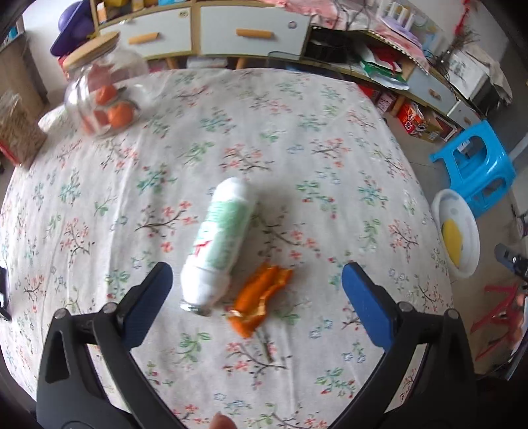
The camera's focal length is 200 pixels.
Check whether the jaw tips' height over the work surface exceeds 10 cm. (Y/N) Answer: N
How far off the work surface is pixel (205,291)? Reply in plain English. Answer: Measured up from the work surface, pixel (205,291) is at 3.0 cm.
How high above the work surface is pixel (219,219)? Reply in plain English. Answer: Pixel (219,219) is 3.2 cm above the work surface.
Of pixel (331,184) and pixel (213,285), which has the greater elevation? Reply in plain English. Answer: The one that's higher is pixel (213,285).
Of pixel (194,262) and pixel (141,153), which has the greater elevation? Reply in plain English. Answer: Of pixel (194,262) and pixel (141,153), pixel (194,262) is higher.
